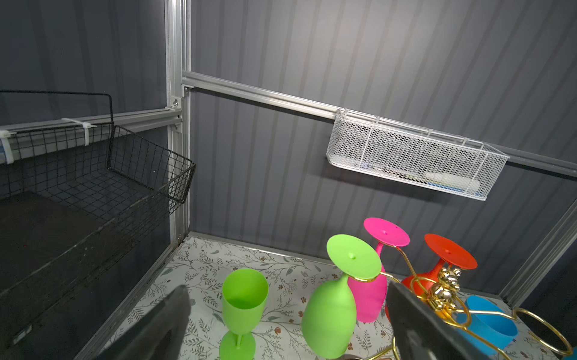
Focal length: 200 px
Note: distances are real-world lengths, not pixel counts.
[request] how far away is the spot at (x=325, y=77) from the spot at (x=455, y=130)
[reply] Just about 0.384 metres.
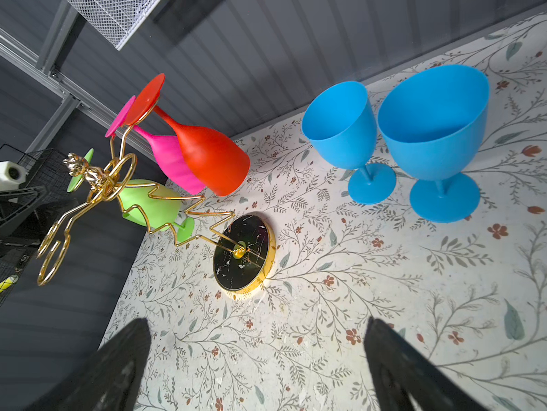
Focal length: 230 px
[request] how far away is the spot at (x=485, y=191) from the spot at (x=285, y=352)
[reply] Just about 0.340 metres.
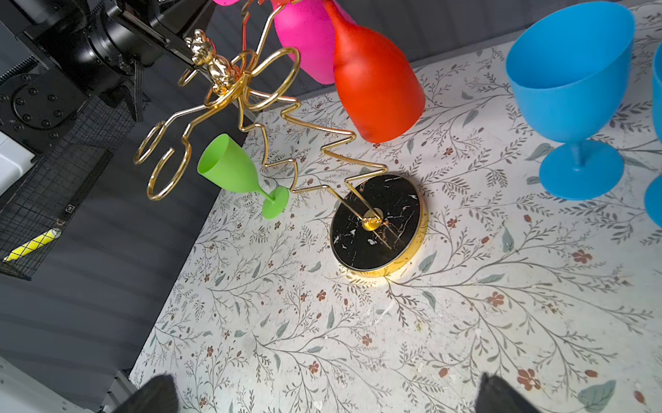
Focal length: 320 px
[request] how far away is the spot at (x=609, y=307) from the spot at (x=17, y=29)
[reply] Just about 0.591 metres.
